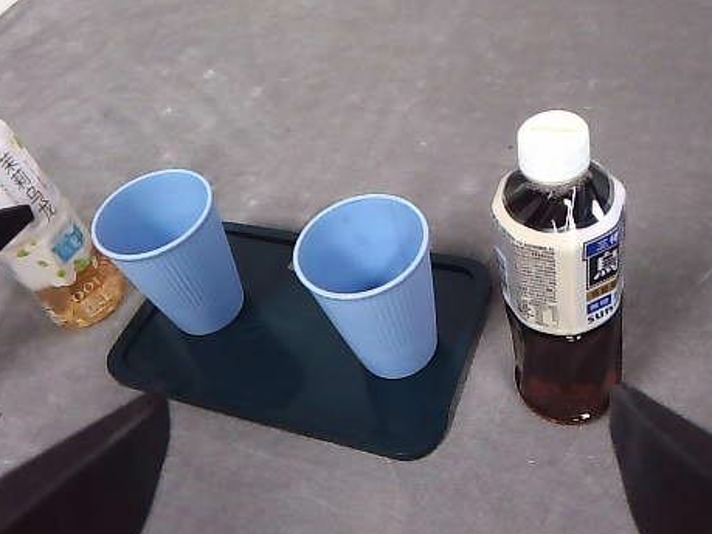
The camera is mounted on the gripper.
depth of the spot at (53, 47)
~908 mm

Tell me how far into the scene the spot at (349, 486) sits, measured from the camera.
~438 mm

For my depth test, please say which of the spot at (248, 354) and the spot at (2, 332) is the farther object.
the spot at (2, 332)

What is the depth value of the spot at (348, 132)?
~660 mm

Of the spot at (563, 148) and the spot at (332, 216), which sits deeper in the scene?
the spot at (332, 216)

